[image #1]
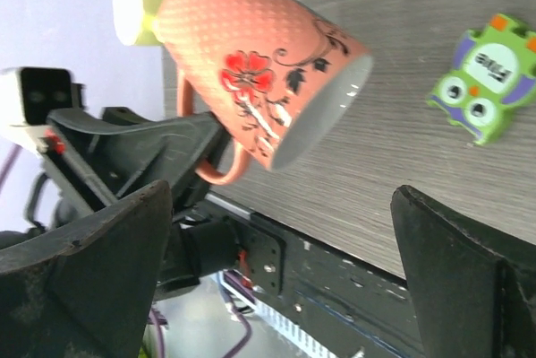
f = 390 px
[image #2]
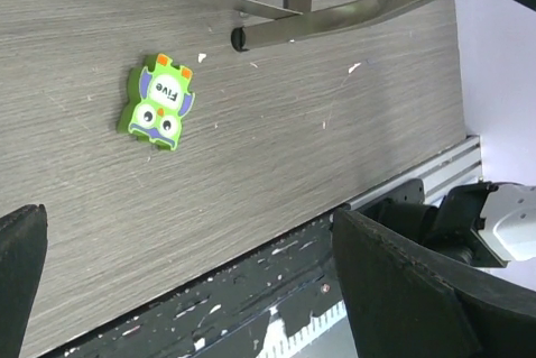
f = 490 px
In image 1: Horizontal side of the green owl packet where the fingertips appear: left
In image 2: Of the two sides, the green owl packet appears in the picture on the left.
